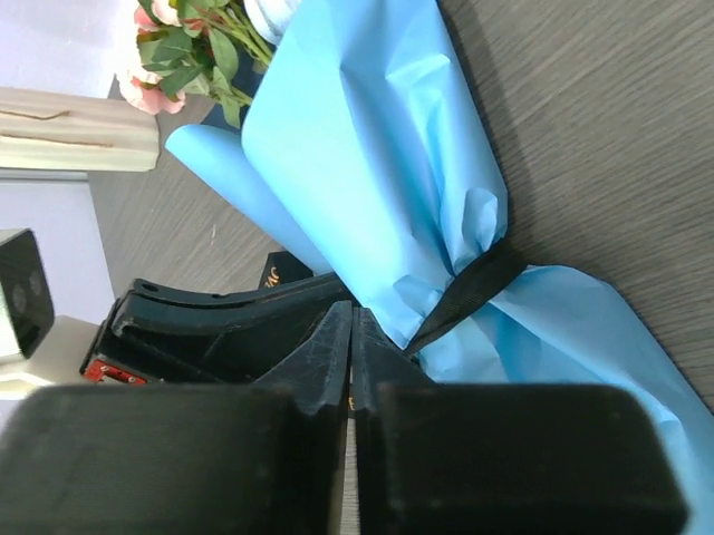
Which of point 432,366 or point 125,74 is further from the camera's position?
point 125,74

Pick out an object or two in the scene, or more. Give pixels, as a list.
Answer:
- ribbon band (469, 295)

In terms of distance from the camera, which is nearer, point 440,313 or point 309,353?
point 309,353

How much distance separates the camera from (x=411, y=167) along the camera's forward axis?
182mm

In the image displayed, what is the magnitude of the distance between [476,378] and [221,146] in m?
0.195

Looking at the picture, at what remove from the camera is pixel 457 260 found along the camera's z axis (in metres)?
0.180

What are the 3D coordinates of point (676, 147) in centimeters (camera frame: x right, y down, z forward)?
(11.4, -4.3, 15.5)

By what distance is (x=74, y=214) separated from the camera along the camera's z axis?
82.6 cm

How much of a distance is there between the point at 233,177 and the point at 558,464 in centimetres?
25.2

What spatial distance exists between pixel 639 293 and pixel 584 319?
33 mm

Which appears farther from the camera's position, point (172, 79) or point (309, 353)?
point (172, 79)

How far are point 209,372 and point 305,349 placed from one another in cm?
9.5

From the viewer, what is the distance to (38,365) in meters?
0.154

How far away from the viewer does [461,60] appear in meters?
0.214

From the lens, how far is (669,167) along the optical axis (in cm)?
15.7

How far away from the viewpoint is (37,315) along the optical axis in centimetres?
16.6

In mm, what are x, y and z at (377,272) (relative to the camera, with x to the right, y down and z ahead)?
(8, 2, 182)

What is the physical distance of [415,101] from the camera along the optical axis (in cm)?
18.0
